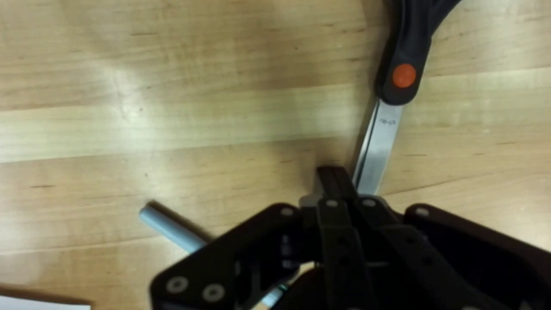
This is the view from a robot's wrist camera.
Measure the straight-line distance from the dark scissors legs at pixel (416, 30) to the surface at (255, 97). (Unit: m) Use a full sentence.
Answer:
Measured in 3D, the distance from the dark scissors legs at pixel (416, 30) to the surface at (255, 97) is 0.081 meters.
Measure the straight-line distance from the surface at (142, 225) to the surface at (395, 236). (Unit: m) Use a full sentence.
Answer:
Measured in 3D, the distance from the surface at (142, 225) to the surface at (395, 236) is 0.137 meters.
Measure the straight-line distance from the surface at (252, 32) to the surface at (119, 237). (Unit: m) Use a full sentence.
Answer:
Measured in 3D, the distance from the surface at (252, 32) to the surface at (119, 237) is 0.134 meters.
Measure the straight-line distance from the surface at (518, 106) to the surface at (71, 262). (Unit: m) Use a full sentence.
Answer:
Measured in 3D, the distance from the surface at (518, 106) to the surface at (71, 262) is 0.258 meters.
What's the front-to-back distance from the dark scissors legs at pixel (416, 30) to the surface at (71, 262), relative to the camera? (Unit: m) Use a full sentence.
Answer:
The distance from the camera to the surface at (71, 262) exceeds that to the dark scissors legs at pixel (416, 30) by 0.037 meters.
